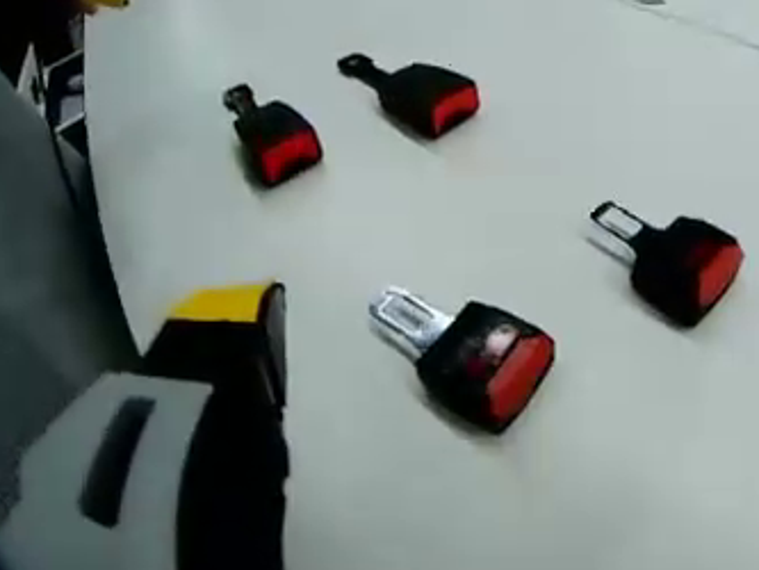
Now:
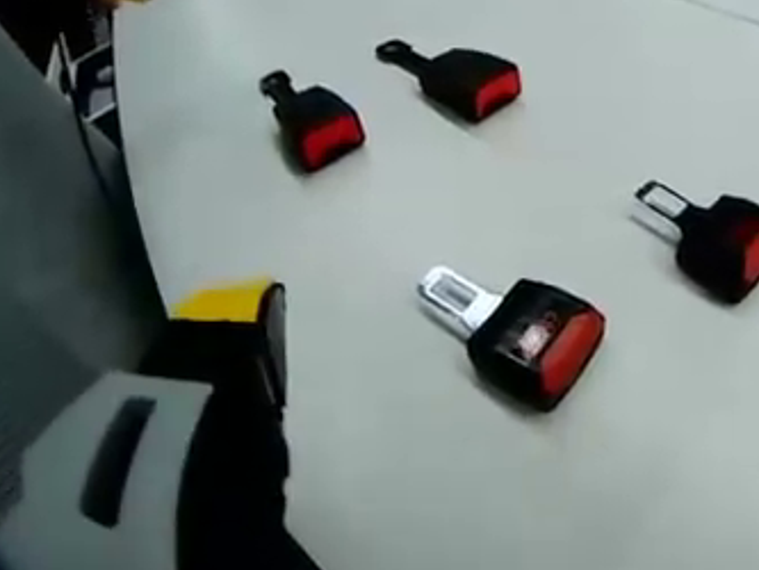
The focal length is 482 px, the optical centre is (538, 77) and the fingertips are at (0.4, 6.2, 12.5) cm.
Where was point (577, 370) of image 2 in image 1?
[528, 393]
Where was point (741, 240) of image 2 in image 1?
[698, 263]
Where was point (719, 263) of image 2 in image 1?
[674, 286]
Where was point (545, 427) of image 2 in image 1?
[498, 448]
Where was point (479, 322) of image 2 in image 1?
[429, 343]
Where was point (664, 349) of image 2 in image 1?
[619, 373]
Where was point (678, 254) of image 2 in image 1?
[632, 276]
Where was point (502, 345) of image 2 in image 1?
[450, 367]
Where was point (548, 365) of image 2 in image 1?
[497, 388]
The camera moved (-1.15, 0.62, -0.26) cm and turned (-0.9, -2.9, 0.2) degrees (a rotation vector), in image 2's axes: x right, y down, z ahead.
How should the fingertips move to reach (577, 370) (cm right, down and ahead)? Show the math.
Same point in image 1: (528, 393)
Lens distortion: too large to triangulate
Depth by eye ~ 17.7 cm
Right of the camera ~ 1.7 cm
Down from the camera ~ 12.4 cm
Offset = (right, down, depth) - fingertips = (1.7, 12.4, 17.7) - (0.4, 6.2, 12.5) = (1.3, 6.2, 5.2) cm
Between the fingers? no
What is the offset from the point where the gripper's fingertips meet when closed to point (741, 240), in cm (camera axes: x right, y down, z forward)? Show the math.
Same point in image 1: (698, 263)
Lens distortion: too large to triangulate
Depth by eye ~ 21.2 cm
Right of the camera ~ 10.0 cm
Down from the camera ~ 8.0 cm
Offset = (right, down, depth) - fingertips = (10.0, 8.0, 21.2) - (0.4, 6.2, 12.5) = (9.6, 1.8, 8.7) cm
Between the fingers? no
